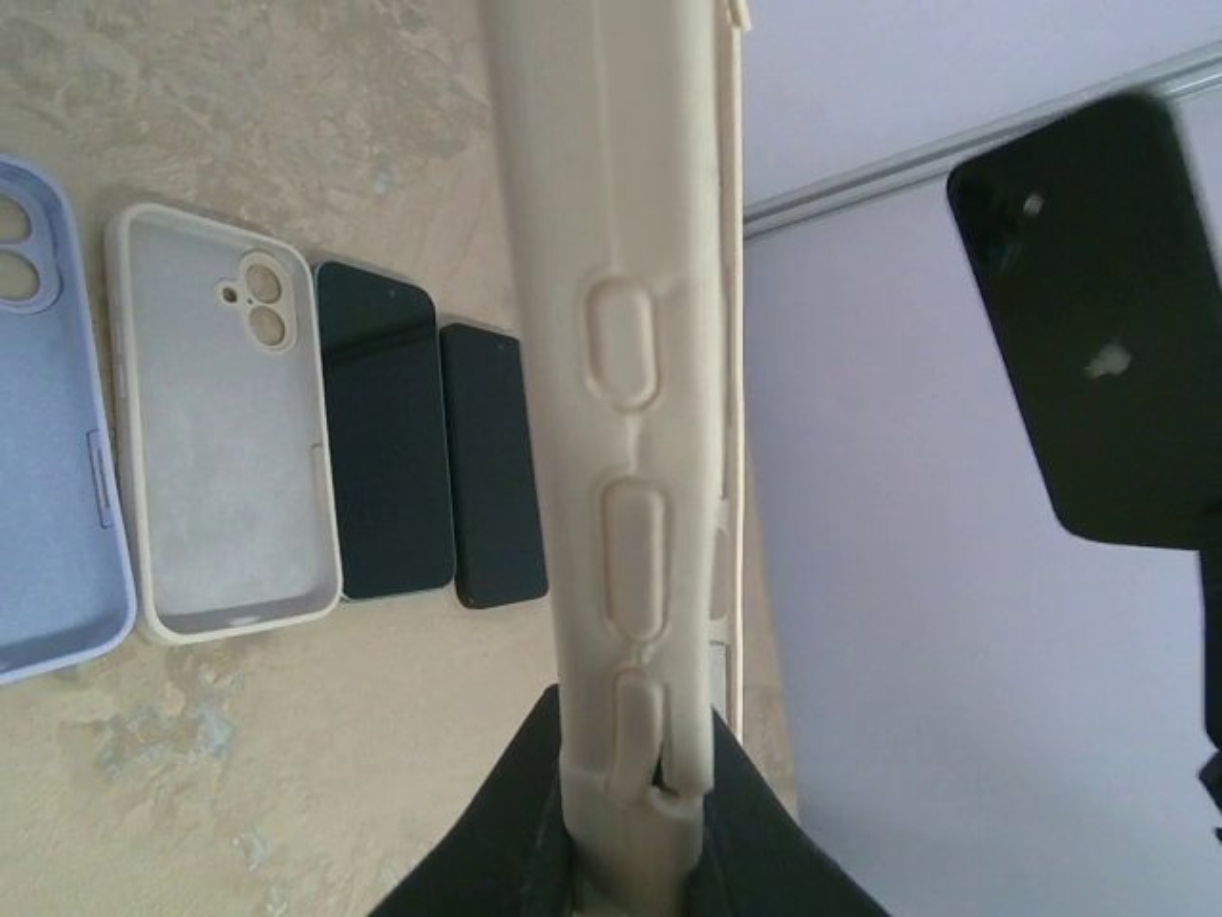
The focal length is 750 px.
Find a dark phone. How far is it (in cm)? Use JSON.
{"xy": [1083, 234], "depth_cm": 22.2}
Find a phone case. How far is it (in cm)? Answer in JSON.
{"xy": [218, 383], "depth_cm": 27.2}
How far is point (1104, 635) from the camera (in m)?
0.668
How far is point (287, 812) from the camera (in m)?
0.271
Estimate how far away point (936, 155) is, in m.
0.742
